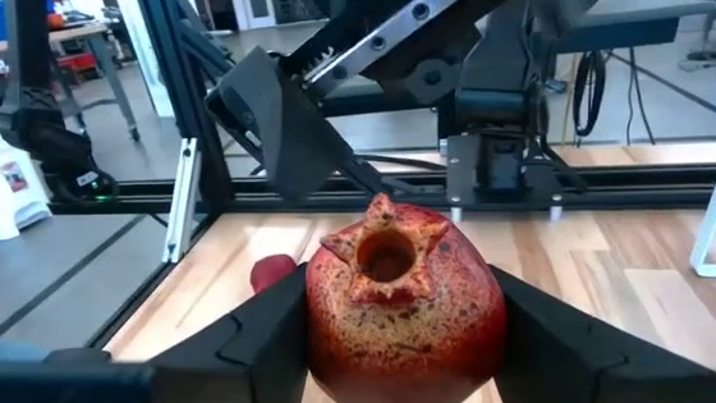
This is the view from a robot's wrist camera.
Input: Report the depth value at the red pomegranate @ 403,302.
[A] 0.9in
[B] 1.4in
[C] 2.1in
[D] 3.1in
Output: D
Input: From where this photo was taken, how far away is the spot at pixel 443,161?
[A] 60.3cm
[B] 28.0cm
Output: A
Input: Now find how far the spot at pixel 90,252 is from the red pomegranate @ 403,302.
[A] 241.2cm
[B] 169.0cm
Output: A
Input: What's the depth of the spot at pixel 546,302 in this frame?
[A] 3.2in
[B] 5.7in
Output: A
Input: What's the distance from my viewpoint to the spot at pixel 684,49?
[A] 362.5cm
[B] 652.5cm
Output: A
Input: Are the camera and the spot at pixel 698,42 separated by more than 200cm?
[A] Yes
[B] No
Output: A
